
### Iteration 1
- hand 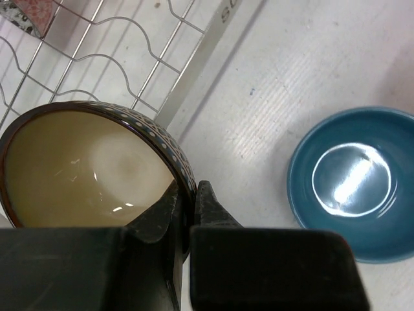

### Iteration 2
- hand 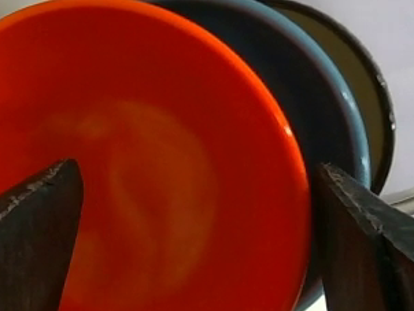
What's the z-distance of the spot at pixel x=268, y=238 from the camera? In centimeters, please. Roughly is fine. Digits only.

14

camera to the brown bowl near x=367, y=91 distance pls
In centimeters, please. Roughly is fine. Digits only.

21

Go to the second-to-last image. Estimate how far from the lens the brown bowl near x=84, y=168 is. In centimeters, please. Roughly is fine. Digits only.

17

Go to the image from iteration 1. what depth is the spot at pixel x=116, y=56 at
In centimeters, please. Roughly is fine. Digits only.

28

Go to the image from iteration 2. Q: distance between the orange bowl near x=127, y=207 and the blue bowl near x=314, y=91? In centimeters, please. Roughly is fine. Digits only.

7

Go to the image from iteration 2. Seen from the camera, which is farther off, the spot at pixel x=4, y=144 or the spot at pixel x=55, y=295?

spot at pixel x=4, y=144

